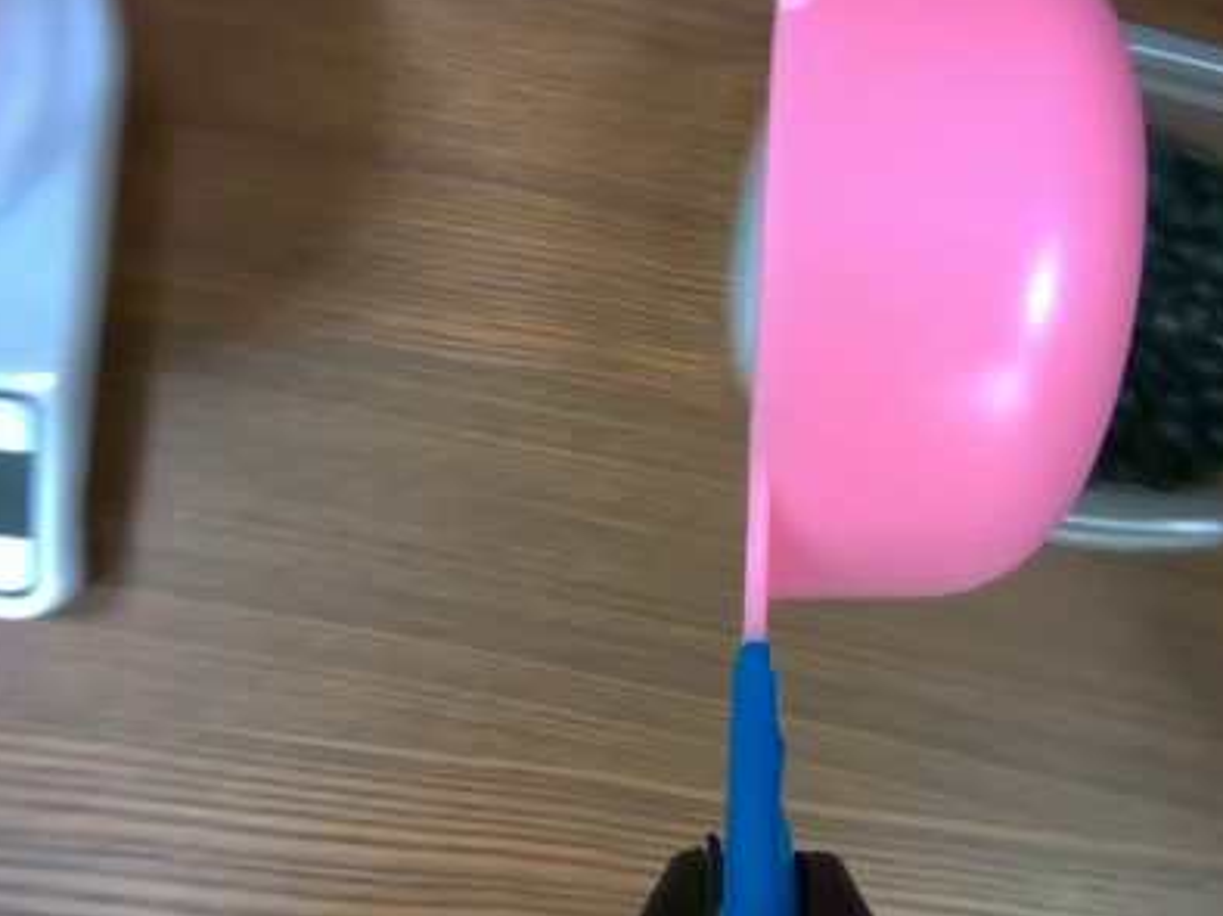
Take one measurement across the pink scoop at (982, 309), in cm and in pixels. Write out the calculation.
Real span ≈ 3.5 cm
Opposite edges: (761, 299), (1130, 317)
Span in pixels = √((1130 − 761)² + (317 − 299)²) = 369 px
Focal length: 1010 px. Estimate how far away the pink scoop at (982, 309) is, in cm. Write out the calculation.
Distance = focal length × real span ÷ span in pixels = 1010 × 3.5 ÷ 369 = 9.6 cm
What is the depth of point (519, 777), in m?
0.31
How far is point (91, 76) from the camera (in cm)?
26.1
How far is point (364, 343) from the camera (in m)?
0.29
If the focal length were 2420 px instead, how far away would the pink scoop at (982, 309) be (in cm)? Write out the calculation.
Distance = focal length × real span ÷ span in pixels = 2420 × 3.5 ÷ 369 = 23.0 cm
